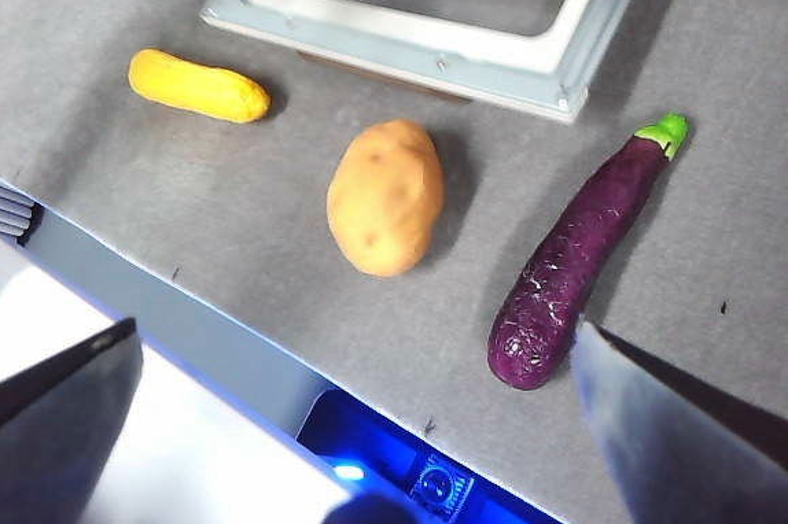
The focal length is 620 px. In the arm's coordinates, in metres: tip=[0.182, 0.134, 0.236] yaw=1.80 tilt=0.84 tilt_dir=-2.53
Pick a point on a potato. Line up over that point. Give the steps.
Potato: pixel (386, 185)
Where the gripper would land: (520, 417)
Gap right in the image ≈ -0.053 m
Gap up in the image ≈ 0.118 m
Image right, in the arm's axes = (cos(yaw), sin(yaw)) = (cos(1.80), sin(1.80)) = (-0.227, 0.974)
Image up, in the arm's axes = (-sin(yaw), cos(yaw)) = (-0.974, -0.227)
Move = gap right · image right + gap up · image up = -0.053 · (-0.227, 0.974) + 0.118 · (-0.974, -0.227) = (-0.103, -0.078) m
New position = tip + move = (0.182, 0.134) + (-0.103, -0.078) = (0.079, 0.056) m
Length of the move = √((-0.103)² + (-0.078)²) = 0.129 m
Lined up to begin with (within 0.02 m)? 0.129 ≥ 0.02, so no
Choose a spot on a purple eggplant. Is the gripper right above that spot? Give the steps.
Purple eggplant: pixel (536, 320)
Where the gripper would land: (520, 417)
Gap right in the image ≈ 0.017 m
Gap up in the image ≈ 0.043 m
Image right, in the arm's axes = (cos(yaw), sin(yaw)) = (cos(1.80), sin(1.80)) = (-0.227, 0.974)
Image up, in the arm's axes = (-sin(yaw), cos(yaw)) = (-0.974, -0.227)
Move = gap right · image right + gap up · image up = 0.017 · (-0.227, 0.974) + 0.043 · (-0.974, -0.227) = (-0.046, 0.007) m
New position = tip + move = (0.182, 0.134) + (-0.046, 0.007) = (0.136, 0.141) m
Length of the move = √((-0.046)² + 0.007²) = 0.047 m
Lined up (within 0.02 m)? 0.047 ≥ 0.02, so no
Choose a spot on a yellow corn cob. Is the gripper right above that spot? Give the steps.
Yellow corn cob: pixel (164, 78)
Where the gripper would land: (520, 417)
Gap right in the image ≈ -0.239 m
Gap up in the image ≈ 0.248 m
Image right, in the arm's axes = (cos(yaw), sin(yaw)) = (cos(1.80), sin(1.80)) = (-0.227, 0.974)
Image up, in the arm's axes = (-sin(yaw), cos(yaw)) = (-0.974, -0.227)
Move = gap right · image right + gap up · image up = -0.239 · (-0.227, 0.974) + 0.248 · (-0.974, -0.227) = (-0.187, -0.289) m
New position = tip + move = (0.182, 0.134) + (-0.187, -0.289) = (-0.005, -0.155) m
Length of the move = √((-0.187)² + (-0.289)²) = 0.344 m
Lined up (within 0.02 m)? 0.344 ≥ 0.02, so no
